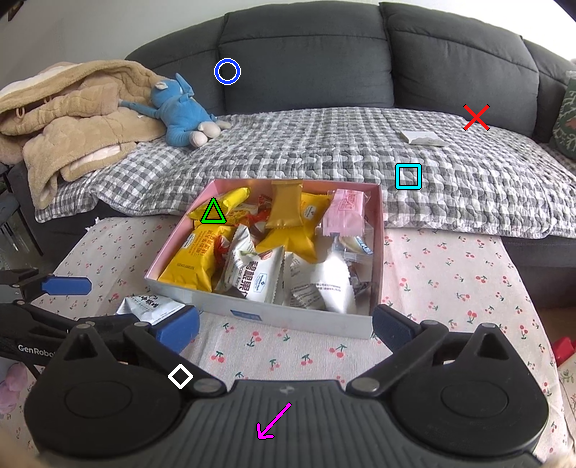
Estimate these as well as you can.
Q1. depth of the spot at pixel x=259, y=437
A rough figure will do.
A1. 41 millimeters

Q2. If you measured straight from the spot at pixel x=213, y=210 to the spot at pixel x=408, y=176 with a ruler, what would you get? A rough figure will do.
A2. 286 millimeters

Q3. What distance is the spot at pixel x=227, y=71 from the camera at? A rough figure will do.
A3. 769 millimeters

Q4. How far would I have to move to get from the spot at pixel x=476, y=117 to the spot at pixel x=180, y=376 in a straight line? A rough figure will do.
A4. 969 millimeters

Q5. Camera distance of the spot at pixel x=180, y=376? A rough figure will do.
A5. 58 millimeters

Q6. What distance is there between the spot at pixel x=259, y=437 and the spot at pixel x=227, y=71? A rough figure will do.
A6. 985 millimeters

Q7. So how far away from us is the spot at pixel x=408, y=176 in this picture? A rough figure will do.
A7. 366 millimeters

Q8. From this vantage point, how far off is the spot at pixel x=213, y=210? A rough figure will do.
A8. 339 millimeters

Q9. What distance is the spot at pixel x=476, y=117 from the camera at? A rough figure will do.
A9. 629 millimeters

